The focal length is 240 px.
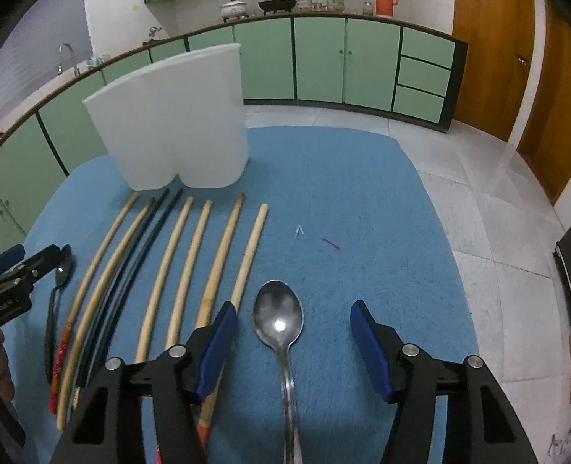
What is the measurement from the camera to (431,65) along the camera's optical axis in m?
1.05

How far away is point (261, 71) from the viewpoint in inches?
60.58

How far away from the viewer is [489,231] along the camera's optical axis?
78.0 centimetres

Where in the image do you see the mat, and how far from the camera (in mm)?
(350, 198), 189 mm

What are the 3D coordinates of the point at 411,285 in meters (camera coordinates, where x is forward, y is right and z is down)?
(0.134, 0.082, 0.034)

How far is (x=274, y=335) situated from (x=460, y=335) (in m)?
0.12

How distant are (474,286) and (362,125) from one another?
1.22 meters

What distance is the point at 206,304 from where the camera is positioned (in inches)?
5.18

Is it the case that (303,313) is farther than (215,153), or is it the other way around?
(215,153)

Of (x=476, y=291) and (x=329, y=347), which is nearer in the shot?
(x=329, y=347)

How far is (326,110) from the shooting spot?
1600 millimetres

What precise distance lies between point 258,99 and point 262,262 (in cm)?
197.4

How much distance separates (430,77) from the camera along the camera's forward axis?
1125 millimetres

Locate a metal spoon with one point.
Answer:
(279,320)

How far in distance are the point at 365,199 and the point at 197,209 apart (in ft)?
0.47

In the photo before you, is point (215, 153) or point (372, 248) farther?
point (215, 153)

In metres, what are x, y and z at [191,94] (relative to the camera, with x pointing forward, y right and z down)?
(0.134, -0.066, -0.097)

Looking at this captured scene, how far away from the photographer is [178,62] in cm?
11.2

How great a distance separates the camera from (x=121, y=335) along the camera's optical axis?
0.12 meters
